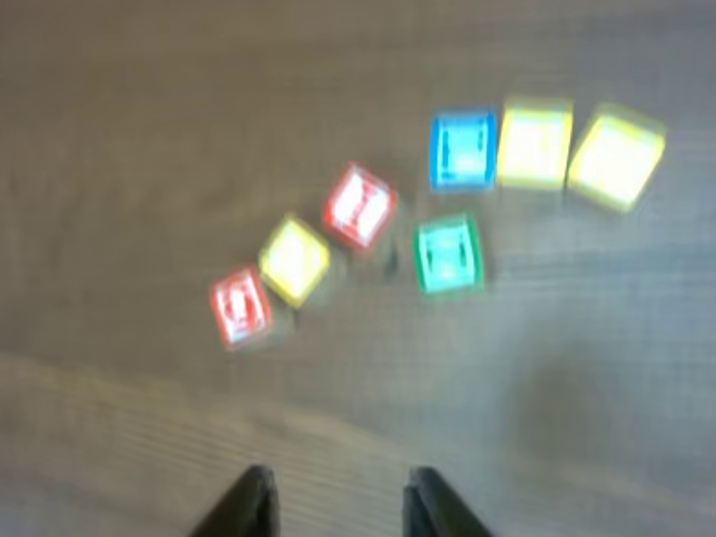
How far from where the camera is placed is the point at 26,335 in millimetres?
387

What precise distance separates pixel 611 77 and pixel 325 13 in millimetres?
160

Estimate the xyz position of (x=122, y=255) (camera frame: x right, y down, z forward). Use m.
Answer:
(-0.149, -0.008, 0.368)

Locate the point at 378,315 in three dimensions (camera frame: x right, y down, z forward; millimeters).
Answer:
(10, 25, 308)

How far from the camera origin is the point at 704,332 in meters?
0.260

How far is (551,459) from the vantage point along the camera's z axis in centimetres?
27.3

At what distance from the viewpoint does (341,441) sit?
306mm

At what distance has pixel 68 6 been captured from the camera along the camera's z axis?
0.412 meters

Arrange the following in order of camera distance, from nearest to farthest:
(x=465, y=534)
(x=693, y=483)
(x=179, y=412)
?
(x=465, y=534) < (x=693, y=483) < (x=179, y=412)

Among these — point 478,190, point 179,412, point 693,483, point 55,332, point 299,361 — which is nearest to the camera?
point 693,483

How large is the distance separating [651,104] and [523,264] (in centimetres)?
9.3

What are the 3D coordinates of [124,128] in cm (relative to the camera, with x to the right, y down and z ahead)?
(-15.2, -9.1, 38.1)

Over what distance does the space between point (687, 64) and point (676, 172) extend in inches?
1.98

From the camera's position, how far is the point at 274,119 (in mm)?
344

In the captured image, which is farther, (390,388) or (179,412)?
(179,412)

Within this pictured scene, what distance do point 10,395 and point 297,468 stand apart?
0.216 m

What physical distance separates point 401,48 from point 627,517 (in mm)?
256

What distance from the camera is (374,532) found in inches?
11.62

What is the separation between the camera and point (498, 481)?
27.9cm

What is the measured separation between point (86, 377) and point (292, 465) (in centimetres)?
15.1

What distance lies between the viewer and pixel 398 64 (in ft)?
1.059

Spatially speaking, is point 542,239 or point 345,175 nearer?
point 542,239
